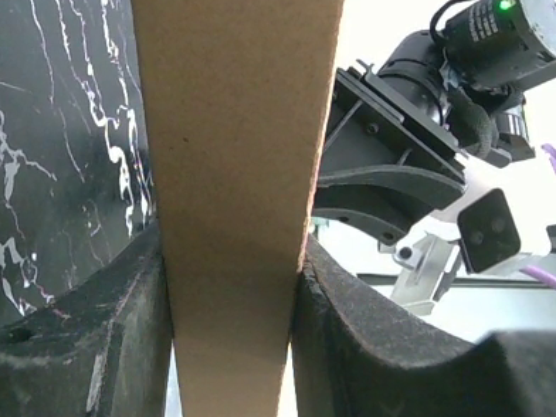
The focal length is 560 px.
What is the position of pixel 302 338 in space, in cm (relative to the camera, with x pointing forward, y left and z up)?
(11.4, -0.5, -2.6)

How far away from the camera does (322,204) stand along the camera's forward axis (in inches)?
13.16

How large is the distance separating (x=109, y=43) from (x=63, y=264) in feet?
0.500

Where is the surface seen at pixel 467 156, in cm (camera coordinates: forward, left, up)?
(32.9, -10.9, 3.0)

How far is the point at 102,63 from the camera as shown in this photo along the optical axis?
1.127ft

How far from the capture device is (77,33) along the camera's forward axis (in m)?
0.298

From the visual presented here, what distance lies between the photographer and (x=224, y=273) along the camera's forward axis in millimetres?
116

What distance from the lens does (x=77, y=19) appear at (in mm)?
298

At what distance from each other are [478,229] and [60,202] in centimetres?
24.2

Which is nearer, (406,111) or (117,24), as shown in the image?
(406,111)

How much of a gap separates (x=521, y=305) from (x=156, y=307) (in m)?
3.531

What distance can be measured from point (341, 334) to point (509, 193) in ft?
0.931

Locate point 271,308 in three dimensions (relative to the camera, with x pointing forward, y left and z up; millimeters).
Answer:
(126, 2, -22)

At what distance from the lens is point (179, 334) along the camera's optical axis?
134mm

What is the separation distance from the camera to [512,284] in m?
3.359

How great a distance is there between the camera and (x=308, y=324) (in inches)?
4.20

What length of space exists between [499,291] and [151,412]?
3507mm

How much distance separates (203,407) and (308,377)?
0.065m

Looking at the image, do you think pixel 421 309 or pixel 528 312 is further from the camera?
pixel 528 312

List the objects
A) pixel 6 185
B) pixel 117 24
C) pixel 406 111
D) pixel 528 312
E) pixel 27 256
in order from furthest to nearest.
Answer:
pixel 528 312, pixel 117 24, pixel 406 111, pixel 27 256, pixel 6 185

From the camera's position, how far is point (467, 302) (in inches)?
128.79

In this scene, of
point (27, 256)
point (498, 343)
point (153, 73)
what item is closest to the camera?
point (498, 343)

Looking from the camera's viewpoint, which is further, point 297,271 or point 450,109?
point 450,109
